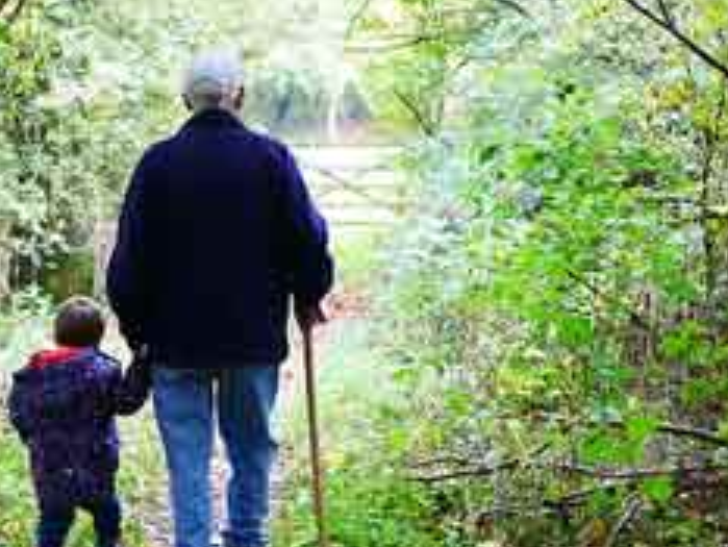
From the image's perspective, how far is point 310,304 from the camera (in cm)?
668

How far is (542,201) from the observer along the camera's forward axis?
7422mm

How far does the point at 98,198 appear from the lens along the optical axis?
558 inches

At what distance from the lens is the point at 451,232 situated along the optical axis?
9.63 m

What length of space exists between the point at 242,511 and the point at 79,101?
22.8ft

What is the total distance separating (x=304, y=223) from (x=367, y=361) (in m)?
6.96

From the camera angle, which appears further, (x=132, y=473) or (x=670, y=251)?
(x=132, y=473)

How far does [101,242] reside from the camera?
14996mm

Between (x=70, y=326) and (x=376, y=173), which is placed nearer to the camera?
(x=70, y=326)

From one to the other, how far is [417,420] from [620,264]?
11.2ft

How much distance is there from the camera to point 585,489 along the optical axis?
678 centimetres

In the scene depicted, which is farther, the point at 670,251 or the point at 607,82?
the point at 607,82

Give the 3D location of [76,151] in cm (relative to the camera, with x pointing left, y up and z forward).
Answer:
(250, 106, 1358)

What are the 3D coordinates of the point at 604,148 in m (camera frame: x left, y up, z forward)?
(-0.92, 0.49, 6.30)

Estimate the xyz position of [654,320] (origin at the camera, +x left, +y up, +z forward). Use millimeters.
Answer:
(-1293, -208, 7407)

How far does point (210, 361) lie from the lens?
249 inches

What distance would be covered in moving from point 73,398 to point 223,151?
46.7 inches

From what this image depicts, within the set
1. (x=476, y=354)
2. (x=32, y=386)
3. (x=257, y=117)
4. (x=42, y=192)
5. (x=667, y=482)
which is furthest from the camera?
(x=257, y=117)

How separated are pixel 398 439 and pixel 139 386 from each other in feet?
3.57

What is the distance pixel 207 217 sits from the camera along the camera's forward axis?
639 cm

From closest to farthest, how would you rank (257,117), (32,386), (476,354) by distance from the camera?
(32,386), (476,354), (257,117)

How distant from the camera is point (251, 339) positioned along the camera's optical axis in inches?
250

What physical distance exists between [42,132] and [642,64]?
6951mm
